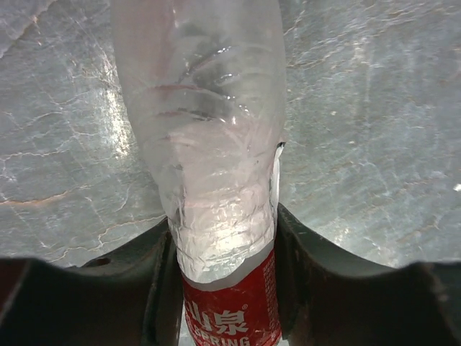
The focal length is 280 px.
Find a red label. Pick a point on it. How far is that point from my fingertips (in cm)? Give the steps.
Where the fingertips would meet: pixel (230, 211), depth ~ 14.9 cm
Red label: pixel (238, 315), depth ~ 9.9 cm
Ahead = object depth - fingertip depth = 9.9 - 14.9 = -5.0 cm
Right of the fingertips ~ 0.3 cm
Down from the fingertips ~ 3.0 cm
Total distance = sqrt(ahead**2 + right**2 + down**2) = sqrt((-5.0)**2 + 0.3**2 + 3.0**2) = 5.8 cm
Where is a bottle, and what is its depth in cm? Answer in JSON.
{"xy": [200, 63], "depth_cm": 9.8}
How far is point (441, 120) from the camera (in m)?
0.194
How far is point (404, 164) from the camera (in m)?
0.203
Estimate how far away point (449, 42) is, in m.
0.172
